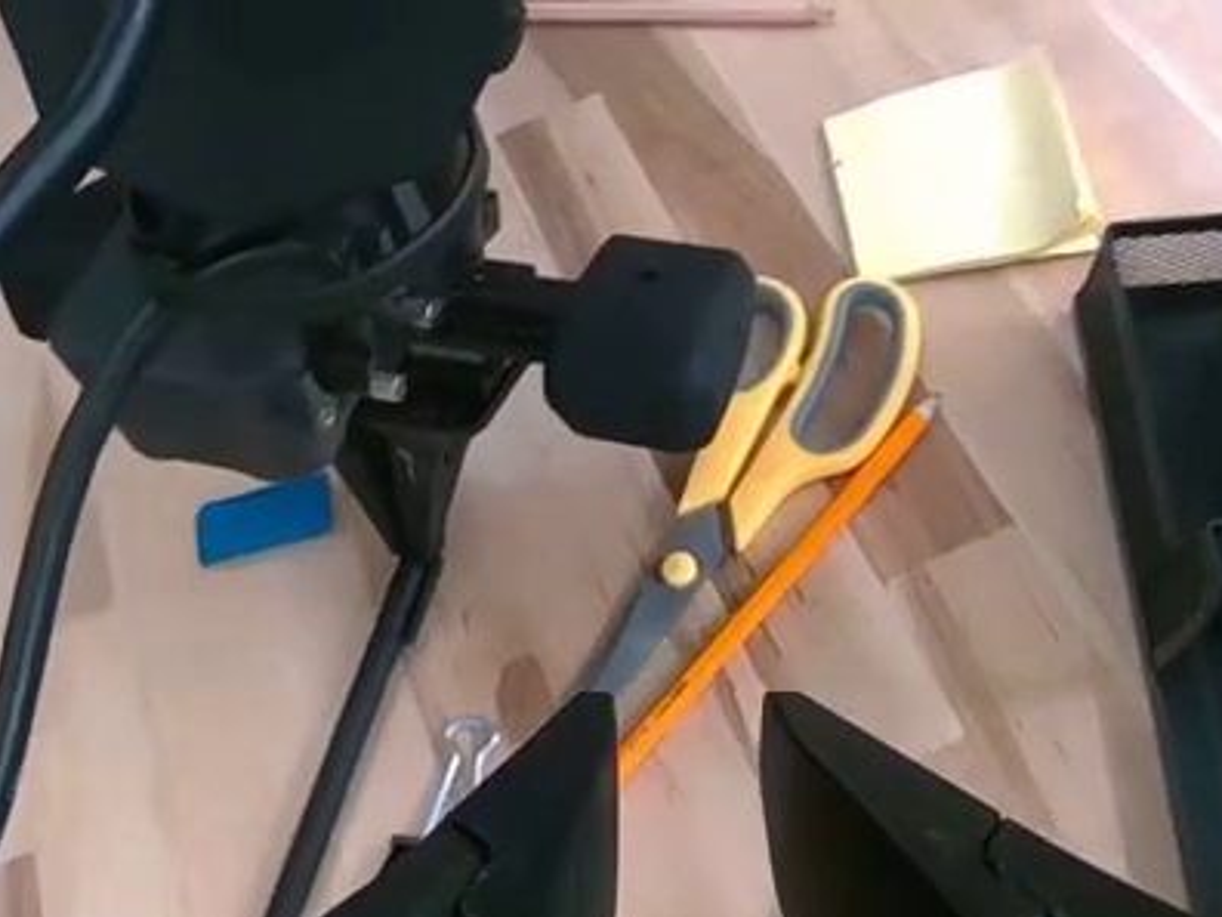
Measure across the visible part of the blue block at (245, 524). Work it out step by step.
True size ≈ 4.6 cm
Opposite edges: (199, 538), (332, 500)
Size in pixels = √((332 − 199)² + (538 − 500)²) = 138 px
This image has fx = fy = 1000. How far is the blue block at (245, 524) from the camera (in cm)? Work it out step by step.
Distance = focal length × true size ÷ size in pixels = 1000 × 4.6 ÷ 138 = 33.3 cm
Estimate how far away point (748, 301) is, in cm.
22.6
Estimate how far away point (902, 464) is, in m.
0.303
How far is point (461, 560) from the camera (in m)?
0.313
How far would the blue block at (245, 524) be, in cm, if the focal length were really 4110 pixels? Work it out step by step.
Distance = focal length × true size ÷ size in pixels = 4110 × 4.6 ÷ 138 = 137.0 cm
